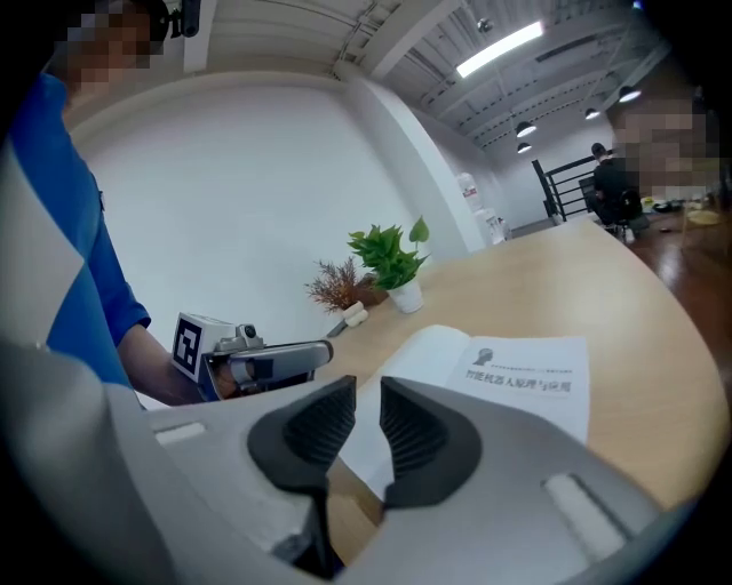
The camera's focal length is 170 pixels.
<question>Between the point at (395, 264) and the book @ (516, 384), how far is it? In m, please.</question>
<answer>0.400 meters</answer>
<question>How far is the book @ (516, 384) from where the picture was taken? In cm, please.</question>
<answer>14.8 centimeters</answer>
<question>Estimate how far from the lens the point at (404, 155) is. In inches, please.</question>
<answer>46.2 inches</answer>
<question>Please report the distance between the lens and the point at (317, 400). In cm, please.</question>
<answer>7.3 centimeters</answer>
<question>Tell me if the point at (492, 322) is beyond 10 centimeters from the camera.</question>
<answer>Yes</answer>
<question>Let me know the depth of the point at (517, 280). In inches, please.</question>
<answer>13.8 inches</answer>
